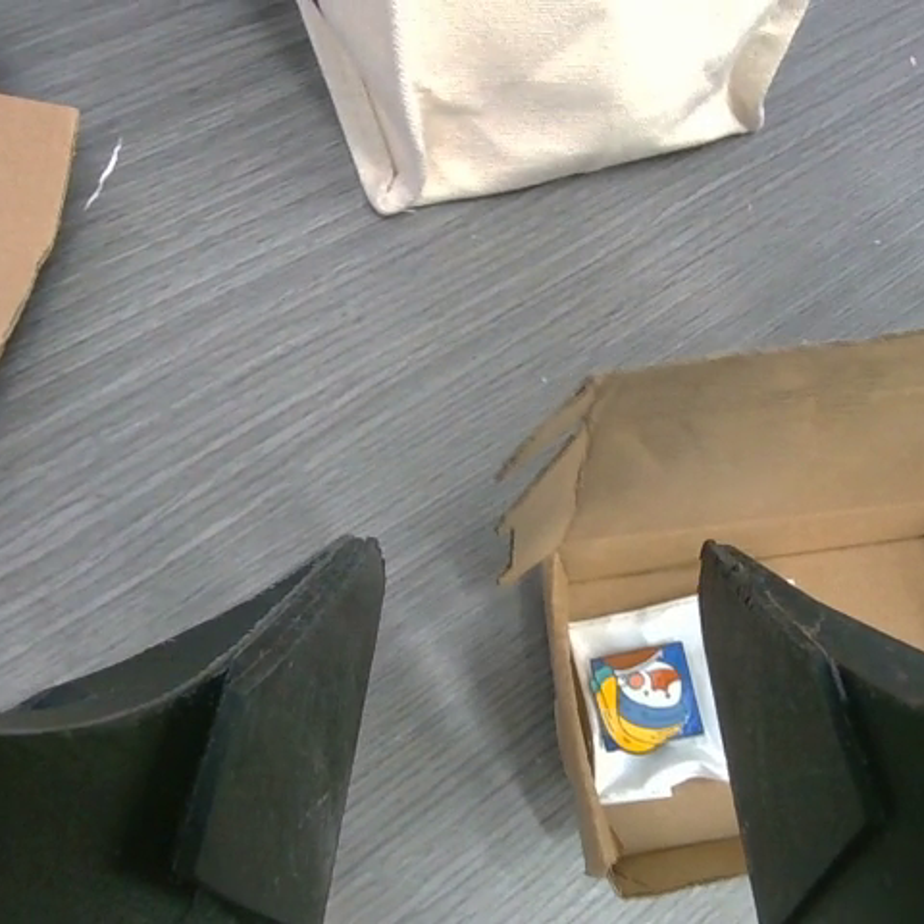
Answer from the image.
Q: Would the cardboard at (847, 462) have to move rightward in the picture to reach its centre?
A: no
Q: Suppose the arm on whichever side of the frame is closer handles the cardboard at (847, 462). Is that the right-side arm?
A: yes
